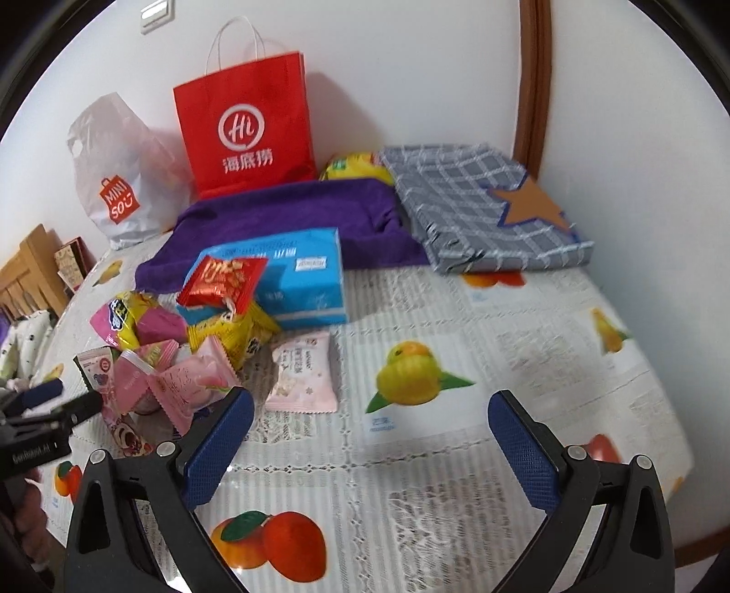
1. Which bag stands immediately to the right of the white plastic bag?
A red paper bag with white handles stands immediately to the right of the white plastic bag.
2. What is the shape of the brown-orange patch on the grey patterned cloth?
The patch is shaped like a five-pointed star.
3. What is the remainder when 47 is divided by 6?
The remainder is 5.
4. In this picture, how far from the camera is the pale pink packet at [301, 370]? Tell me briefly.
The pale pink packet at [301, 370] appears at a camera distance of 208 mm.
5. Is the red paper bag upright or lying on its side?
Standing upright
